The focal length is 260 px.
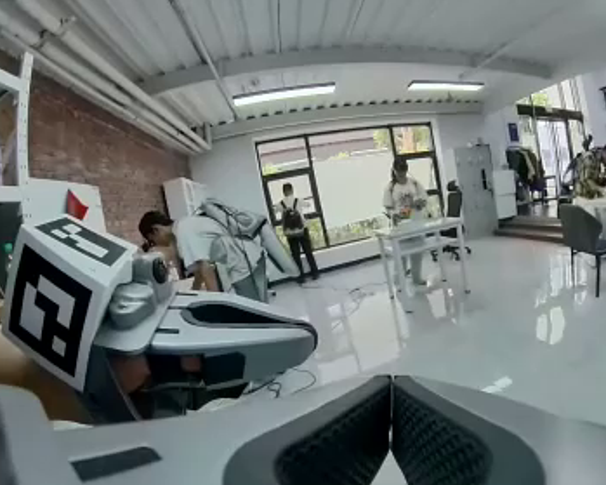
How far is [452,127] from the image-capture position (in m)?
4.399

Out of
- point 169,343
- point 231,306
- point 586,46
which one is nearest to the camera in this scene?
point 169,343

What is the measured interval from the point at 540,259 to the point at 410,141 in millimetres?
3328

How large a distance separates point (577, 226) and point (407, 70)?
313.5 cm

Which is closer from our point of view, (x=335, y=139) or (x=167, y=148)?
(x=167, y=148)

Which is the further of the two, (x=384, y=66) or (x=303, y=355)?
(x=384, y=66)

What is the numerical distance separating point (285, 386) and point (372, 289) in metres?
1.851

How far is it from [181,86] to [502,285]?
12.938 ft

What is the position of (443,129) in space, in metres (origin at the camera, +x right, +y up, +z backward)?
(2.607, 2.290, -4.413)

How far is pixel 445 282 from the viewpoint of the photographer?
2730mm

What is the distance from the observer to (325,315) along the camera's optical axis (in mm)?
2865

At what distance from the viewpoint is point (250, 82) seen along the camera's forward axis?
323.4 centimetres

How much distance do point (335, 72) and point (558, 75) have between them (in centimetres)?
352.9

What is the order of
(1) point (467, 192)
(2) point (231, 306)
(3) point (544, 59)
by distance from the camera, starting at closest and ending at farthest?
(2) point (231, 306) < (3) point (544, 59) < (1) point (467, 192)

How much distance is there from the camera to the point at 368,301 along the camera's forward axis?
9.488 ft

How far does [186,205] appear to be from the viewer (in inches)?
134.89

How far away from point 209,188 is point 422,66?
12.114ft

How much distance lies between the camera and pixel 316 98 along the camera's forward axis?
4.053m

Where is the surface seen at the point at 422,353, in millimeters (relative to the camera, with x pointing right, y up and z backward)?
(792, -789, -1603)

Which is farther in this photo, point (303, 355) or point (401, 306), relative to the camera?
point (401, 306)

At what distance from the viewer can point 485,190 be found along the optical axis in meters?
4.255

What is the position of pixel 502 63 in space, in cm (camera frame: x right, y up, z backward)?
(255.5, 262.8, -255.5)

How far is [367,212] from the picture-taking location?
195.96 inches
